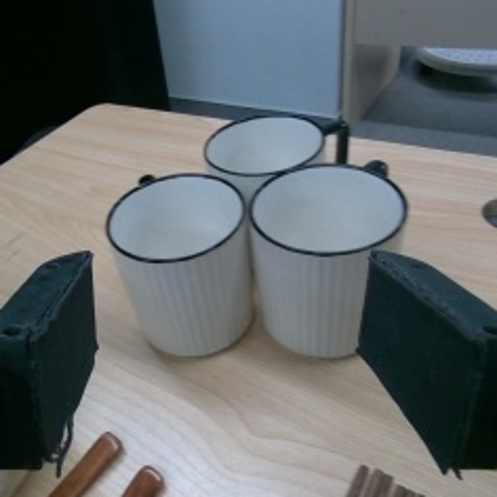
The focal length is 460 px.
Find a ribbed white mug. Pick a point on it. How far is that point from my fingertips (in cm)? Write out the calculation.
Where the fingertips would meet: at (226, 279), depth ≈ 11.2 cm
Ribbed white mug: at (329, 211), depth ≈ 29.7 cm
Ahead = object depth - fingertip depth = 29.7 - 11.2 = 18.5 cm
Right of the fingertips ≈ 8.2 cm
Down from the fingertips ≈ -3.3 cm
Distance = sqrt(ahead^2 + right^2 + down^2) = sqrt(18.5^2 + 8.2^2 + (-3.3)^2) = 20.5 cm
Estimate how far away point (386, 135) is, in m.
1.562
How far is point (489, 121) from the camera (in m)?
1.509
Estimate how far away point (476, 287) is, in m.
0.317
